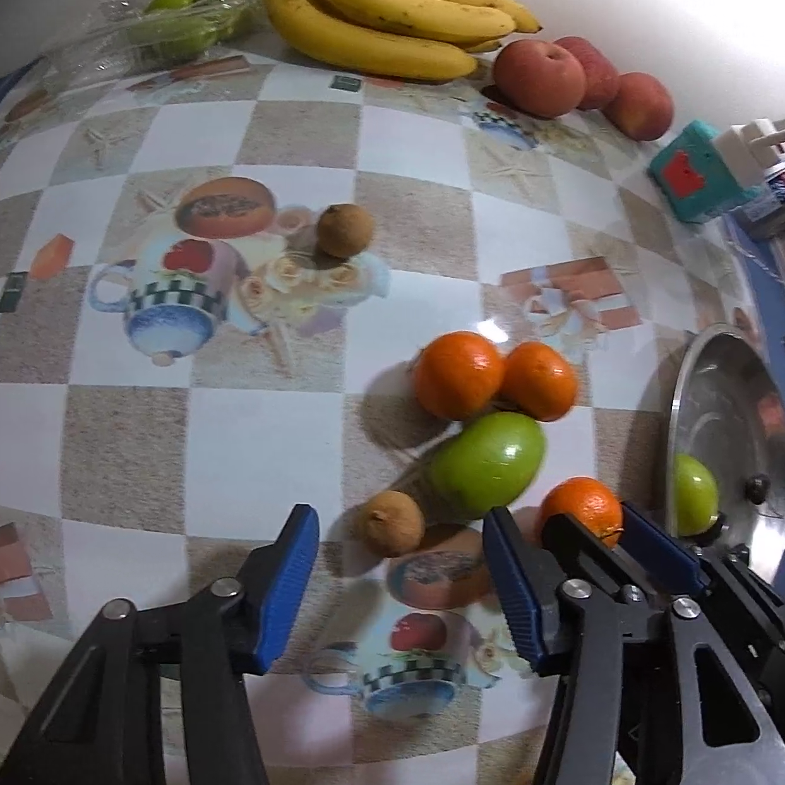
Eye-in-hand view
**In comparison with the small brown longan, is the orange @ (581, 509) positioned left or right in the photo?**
right

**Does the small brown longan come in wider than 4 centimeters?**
no

